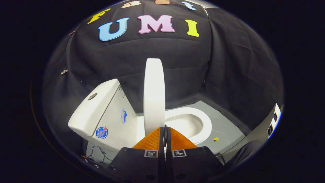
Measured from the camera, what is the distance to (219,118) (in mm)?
855

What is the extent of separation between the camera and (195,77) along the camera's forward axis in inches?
38.54

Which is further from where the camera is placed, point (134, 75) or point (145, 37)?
point (134, 75)

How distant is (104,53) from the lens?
1.750 ft

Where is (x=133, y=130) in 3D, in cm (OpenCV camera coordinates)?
(-15.7, 20.5, 36.5)

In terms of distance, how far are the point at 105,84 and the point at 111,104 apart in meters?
0.137

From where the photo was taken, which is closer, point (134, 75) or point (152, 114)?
point (152, 114)

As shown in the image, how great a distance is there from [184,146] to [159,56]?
31.71 inches

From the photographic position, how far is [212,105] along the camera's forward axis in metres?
1.058

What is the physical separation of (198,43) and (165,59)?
0.450 meters

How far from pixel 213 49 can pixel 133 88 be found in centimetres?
110.9

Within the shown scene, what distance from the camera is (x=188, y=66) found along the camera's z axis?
2.814ft

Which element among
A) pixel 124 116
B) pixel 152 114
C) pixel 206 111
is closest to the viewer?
pixel 152 114

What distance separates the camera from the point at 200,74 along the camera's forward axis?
97.3 centimetres

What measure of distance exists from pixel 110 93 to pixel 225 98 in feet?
3.820

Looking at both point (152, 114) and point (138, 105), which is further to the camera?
point (138, 105)

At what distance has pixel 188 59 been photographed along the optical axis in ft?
2.643

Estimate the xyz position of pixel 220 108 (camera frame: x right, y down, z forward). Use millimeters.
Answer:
(779, 219, 955)

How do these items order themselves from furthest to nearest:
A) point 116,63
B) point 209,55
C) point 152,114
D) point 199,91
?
point 199,91 → point 209,55 → point 116,63 → point 152,114

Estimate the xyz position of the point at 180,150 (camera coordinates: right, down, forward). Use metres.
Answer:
(0.017, 0.069, 0.069)

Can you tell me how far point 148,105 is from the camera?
13.6cm

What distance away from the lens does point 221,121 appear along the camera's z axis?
0.810m

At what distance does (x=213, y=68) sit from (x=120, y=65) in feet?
3.543
